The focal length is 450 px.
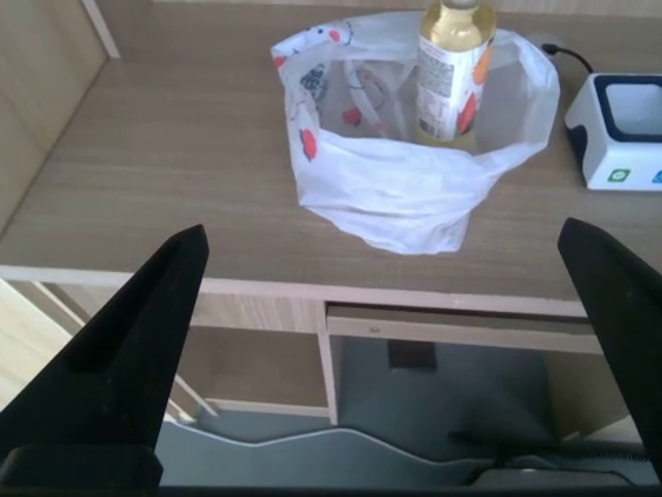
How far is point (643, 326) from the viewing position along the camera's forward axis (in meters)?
0.093

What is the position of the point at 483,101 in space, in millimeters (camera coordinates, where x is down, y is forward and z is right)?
(-166, 515, 173)

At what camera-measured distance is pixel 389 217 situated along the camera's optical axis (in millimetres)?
399

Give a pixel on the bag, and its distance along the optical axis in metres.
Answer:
[379, 193], 0.386 metres

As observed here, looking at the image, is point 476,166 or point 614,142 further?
point 614,142

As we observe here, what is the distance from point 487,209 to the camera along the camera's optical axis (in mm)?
453

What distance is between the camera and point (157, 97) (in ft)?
1.834

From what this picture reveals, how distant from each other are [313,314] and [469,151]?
0.246 m

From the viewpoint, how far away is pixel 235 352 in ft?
3.246

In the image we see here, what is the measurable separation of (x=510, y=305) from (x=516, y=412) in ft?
2.412

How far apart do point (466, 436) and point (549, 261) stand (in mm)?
700

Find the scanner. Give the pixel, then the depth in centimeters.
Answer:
[637, 127], 43.4 centimeters

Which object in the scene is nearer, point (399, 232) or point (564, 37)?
point (399, 232)

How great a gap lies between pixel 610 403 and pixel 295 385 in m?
0.584

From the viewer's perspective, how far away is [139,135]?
0.521 m

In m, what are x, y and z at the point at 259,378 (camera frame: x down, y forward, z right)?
(0.276, 0.959, -0.149)

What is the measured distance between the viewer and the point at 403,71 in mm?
553

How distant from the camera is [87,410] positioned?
0.248 feet
